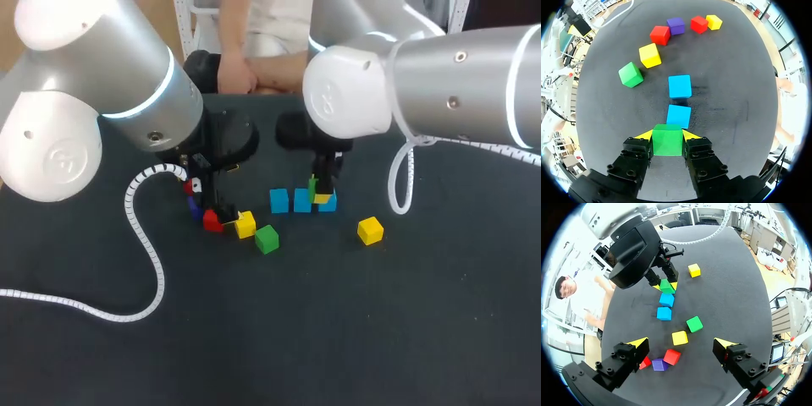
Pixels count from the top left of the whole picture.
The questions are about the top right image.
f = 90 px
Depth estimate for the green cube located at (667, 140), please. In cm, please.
It's about 8.1 cm away.
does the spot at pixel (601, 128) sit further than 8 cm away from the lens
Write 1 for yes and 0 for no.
1
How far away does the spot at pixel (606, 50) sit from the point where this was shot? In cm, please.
Maybe 17.7 cm.
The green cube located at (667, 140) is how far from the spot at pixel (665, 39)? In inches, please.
They're about 6.4 in apart.
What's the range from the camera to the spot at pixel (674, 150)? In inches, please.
Close to 3.1 in.
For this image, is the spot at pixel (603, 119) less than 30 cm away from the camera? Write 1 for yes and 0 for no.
1
